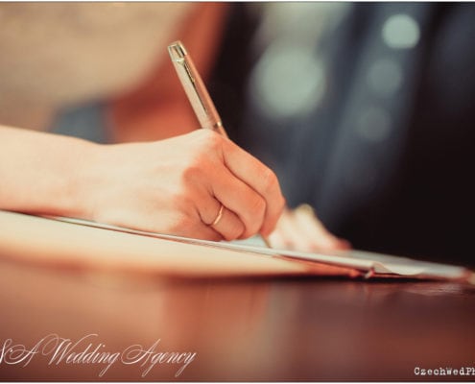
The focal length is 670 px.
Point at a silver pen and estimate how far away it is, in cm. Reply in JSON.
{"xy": [197, 93], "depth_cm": 38.4}
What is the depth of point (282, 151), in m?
0.42
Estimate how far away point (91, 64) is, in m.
0.42
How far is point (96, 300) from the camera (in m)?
0.31
